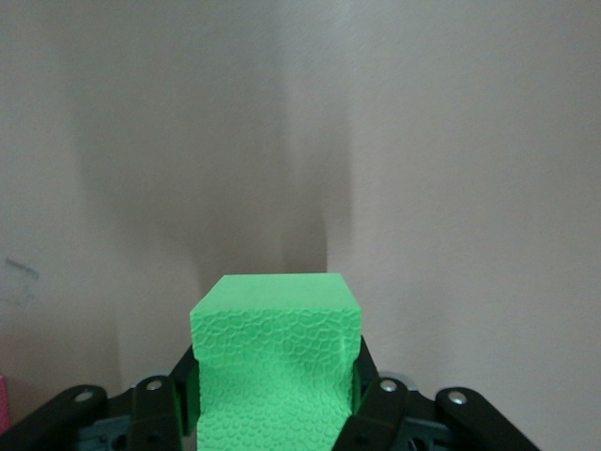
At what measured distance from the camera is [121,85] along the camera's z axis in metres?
0.192

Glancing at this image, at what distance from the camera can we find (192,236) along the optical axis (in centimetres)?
20.6

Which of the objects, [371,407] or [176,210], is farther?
[176,210]

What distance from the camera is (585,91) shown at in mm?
201

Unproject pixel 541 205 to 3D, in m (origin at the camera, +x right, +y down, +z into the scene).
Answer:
(0.138, -0.014, 0.210)

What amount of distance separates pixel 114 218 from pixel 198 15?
0.388 feet

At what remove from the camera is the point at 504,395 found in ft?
0.751

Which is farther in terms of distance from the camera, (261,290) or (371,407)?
(261,290)

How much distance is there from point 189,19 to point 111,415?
183mm

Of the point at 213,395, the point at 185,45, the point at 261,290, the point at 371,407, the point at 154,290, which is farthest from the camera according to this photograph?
the point at 154,290

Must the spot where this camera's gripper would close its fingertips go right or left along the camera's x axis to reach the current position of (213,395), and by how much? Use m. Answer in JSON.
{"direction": "left", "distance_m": 0.022}

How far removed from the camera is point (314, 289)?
0.511 feet

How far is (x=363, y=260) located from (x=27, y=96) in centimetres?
20.3

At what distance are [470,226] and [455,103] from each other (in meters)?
0.070

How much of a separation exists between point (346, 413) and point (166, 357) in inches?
5.13

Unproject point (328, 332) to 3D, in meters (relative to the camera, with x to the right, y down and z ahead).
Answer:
(0.009, 0.036, 0.129)

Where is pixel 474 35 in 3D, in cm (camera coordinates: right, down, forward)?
(9.2, -10.5, 19.4)

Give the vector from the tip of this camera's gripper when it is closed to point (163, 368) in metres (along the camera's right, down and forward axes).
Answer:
(-0.074, 0.022, 0.055)

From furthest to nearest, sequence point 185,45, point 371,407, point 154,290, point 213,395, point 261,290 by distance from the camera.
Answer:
1. point 154,290
2. point 185,45
3. point 261,290
4. point 213,395
5. point 371,407

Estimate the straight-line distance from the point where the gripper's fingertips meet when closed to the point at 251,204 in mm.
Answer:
88

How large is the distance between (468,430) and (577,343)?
18.7cm

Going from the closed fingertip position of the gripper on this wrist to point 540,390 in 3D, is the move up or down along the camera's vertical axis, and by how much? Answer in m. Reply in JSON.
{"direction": "down", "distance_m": 0.040}

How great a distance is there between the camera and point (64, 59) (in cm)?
18.9

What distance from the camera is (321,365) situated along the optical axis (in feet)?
0.426

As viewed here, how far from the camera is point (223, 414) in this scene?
0.425ft

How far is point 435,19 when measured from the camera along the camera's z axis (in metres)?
0.192

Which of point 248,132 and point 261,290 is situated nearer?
point 261,290
